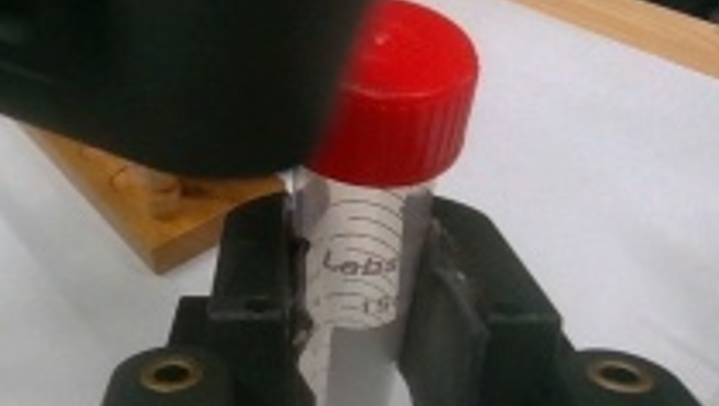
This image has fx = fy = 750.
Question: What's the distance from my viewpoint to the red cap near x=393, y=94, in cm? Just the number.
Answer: 6.4

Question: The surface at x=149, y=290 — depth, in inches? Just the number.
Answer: 11.4

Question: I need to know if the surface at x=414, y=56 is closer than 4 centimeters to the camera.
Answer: No.

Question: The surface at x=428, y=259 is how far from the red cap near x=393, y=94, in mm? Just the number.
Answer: 24

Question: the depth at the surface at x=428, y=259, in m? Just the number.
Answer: 0.081

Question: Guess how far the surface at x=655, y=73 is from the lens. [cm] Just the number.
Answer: 41.4

